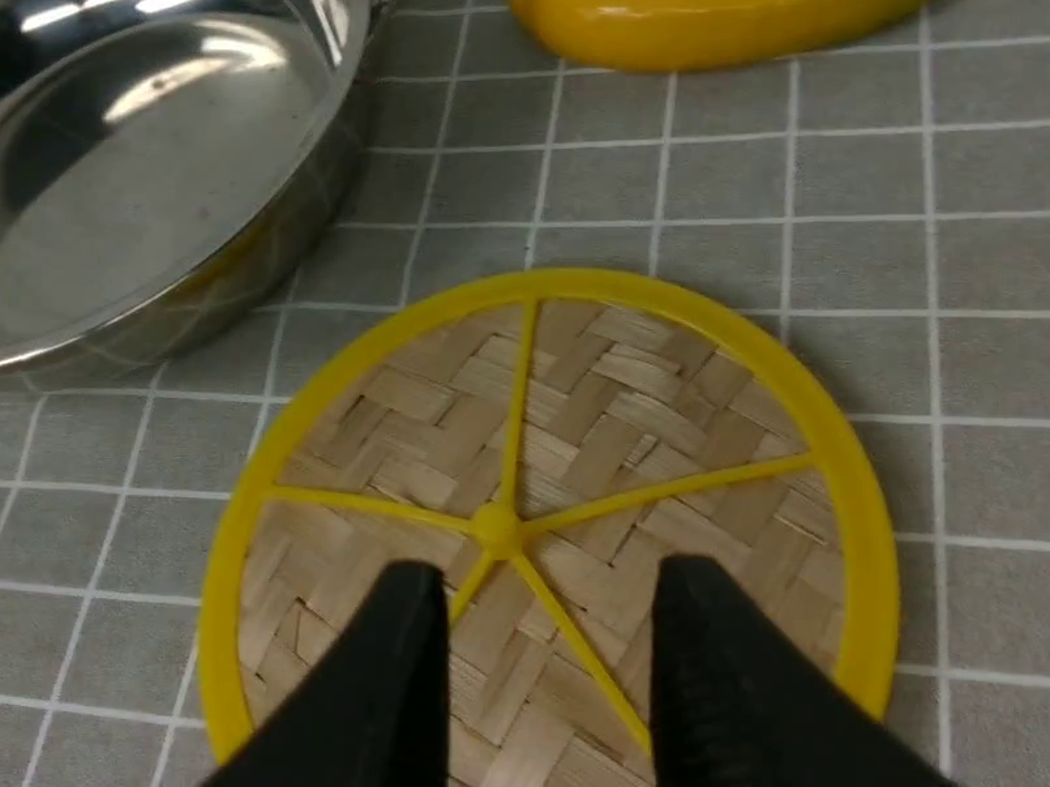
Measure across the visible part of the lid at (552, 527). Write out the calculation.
True size ≈ 22.4 cm
Edge pixels: (218, 527), (891, 527)
Apparent size = 891 - 218 = 673 px
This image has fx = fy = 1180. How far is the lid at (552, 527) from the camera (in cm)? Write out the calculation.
Distance from the camera = focal length · true size / apparent size = 1180 · 22.4 / 673 = 39.3 cm
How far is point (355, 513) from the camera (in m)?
0.39
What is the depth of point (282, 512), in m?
0.41
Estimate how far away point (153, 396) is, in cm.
47.4
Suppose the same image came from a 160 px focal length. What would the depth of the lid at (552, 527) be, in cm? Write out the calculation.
Distance from the camera = focal length · true size / apparent size = 160 · 22.4 / 673 = 5.3 cm
